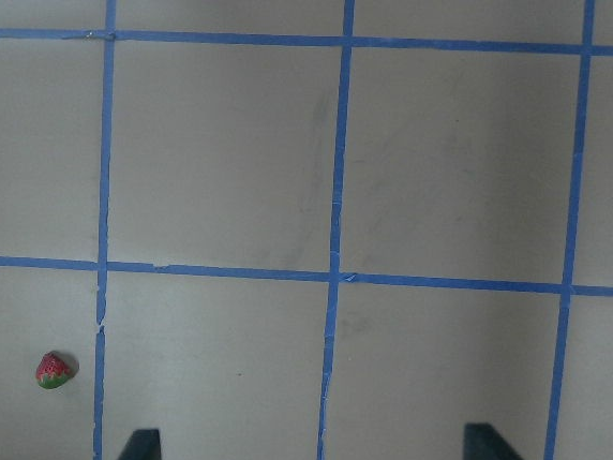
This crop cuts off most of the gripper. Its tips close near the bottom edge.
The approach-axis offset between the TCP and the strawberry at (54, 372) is 0.343 meters.
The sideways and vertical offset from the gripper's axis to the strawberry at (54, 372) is 0.241 meters to the left and 0.096 meters down.
